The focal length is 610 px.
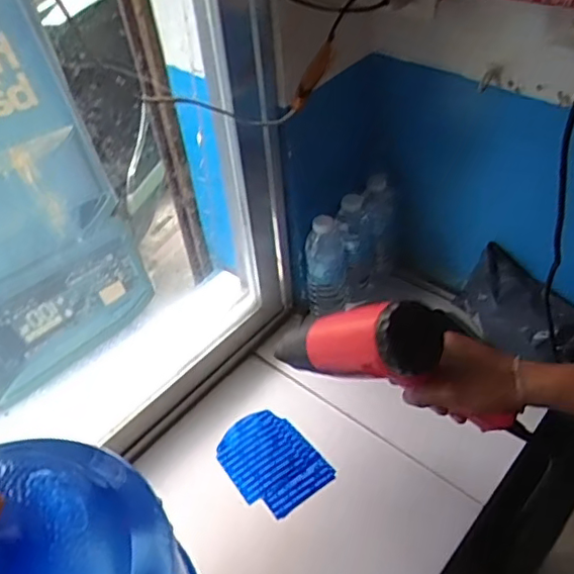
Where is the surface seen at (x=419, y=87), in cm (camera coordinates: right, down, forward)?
(18.6, -27.9, 84.7)

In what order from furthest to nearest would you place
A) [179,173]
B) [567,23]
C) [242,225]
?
[179,173]
[242,225]
[567,23]

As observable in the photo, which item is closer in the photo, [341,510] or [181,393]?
[341,510]

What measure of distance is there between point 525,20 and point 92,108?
0.459 metres

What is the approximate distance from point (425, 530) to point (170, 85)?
28.52 inches

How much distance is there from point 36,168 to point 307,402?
0.512m

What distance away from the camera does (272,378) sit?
953 millimetres

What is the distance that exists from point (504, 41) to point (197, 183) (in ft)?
1.704

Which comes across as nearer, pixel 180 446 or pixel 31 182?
pixel 31 182

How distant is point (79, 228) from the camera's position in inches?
25.31

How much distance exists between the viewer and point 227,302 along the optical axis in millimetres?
1110

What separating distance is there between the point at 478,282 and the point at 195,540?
21.53 inches

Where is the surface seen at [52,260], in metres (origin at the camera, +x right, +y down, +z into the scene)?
(-0.245, -0.028, 0.632)

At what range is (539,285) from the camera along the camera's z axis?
2.837ft

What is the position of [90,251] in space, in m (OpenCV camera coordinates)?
(-0.216, -0.039, 0.666)

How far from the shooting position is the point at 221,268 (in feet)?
3.755

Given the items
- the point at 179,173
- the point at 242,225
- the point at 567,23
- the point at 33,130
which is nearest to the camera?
the point at 33,130

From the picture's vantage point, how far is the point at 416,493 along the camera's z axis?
0.800 meters

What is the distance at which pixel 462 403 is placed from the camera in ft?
1.925

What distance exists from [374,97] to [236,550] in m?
0.644

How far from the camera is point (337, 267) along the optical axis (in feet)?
3.043

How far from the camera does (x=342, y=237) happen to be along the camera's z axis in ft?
3.108

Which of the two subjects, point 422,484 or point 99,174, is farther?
point 422,484
